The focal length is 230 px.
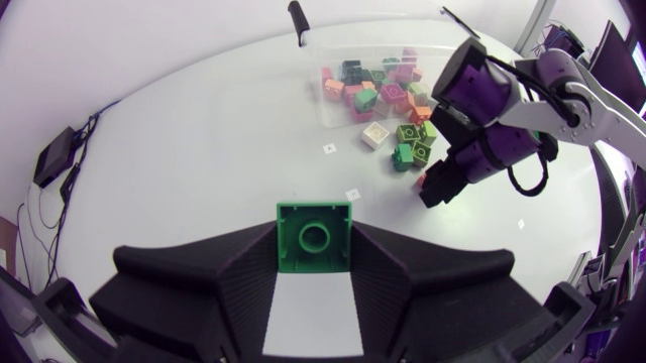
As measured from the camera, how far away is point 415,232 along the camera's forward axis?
0.30m

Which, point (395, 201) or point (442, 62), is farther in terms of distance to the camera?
point (395, 201)

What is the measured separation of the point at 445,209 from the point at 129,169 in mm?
584

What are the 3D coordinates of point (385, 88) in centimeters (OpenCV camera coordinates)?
(10.3, -11.0, 30.5)

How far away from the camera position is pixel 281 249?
0.10 m

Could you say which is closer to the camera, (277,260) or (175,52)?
(277,260)

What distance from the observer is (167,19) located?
14.51 inches

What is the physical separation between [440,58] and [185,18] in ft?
1.73

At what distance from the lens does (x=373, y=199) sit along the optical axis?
0.32 metres

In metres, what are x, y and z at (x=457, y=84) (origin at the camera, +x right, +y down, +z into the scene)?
(0.128, -0.071, 0.165)

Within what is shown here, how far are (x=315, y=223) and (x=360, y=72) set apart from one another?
228 mm

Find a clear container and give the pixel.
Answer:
[315,70]

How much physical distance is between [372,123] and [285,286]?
11.00 inches

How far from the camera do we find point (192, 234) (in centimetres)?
30.1

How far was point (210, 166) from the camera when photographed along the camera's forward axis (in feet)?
1.16

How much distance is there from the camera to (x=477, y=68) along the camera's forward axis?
149 mm

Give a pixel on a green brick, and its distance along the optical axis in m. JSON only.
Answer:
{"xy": [314, 232], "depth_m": 0.102}

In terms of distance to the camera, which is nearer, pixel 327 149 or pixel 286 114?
pixel 327 149

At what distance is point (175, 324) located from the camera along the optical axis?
0.094ft
